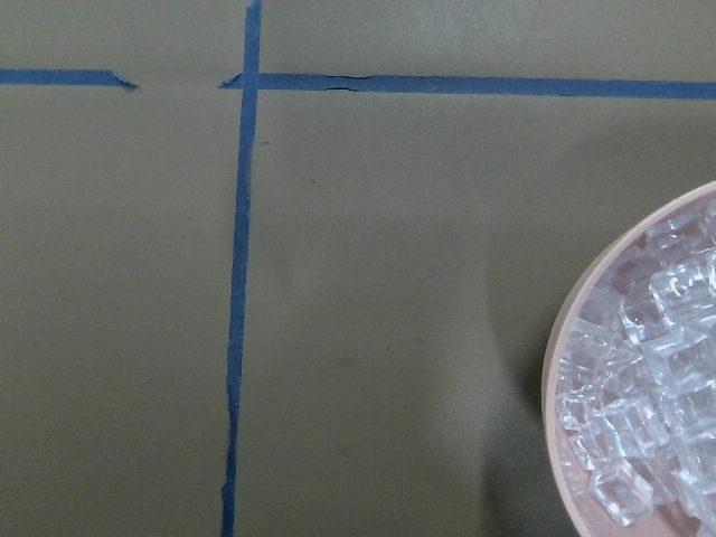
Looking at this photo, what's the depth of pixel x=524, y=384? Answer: 12.2 in
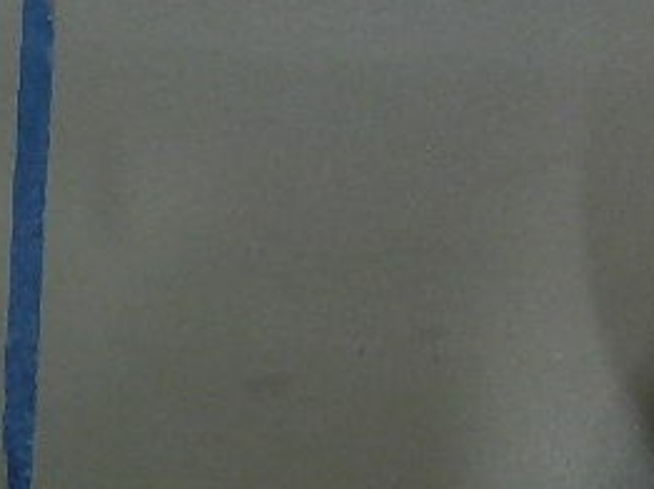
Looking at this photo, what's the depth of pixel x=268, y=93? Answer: 12.5 in
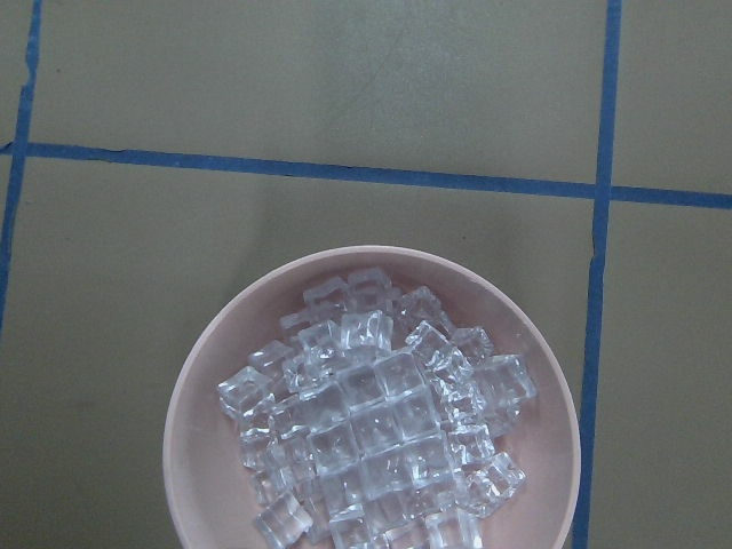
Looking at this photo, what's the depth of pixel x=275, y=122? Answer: 14.4 in
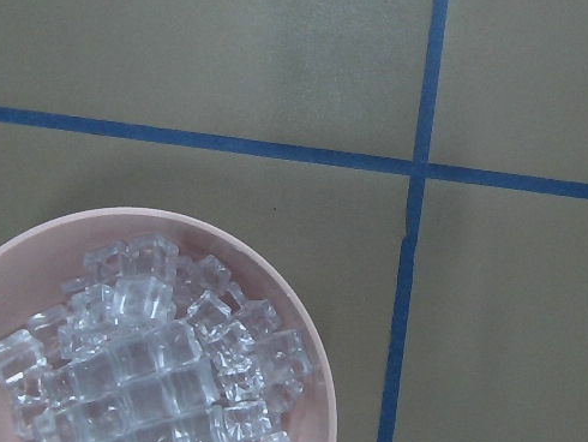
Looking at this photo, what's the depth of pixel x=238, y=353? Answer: 11.7 in
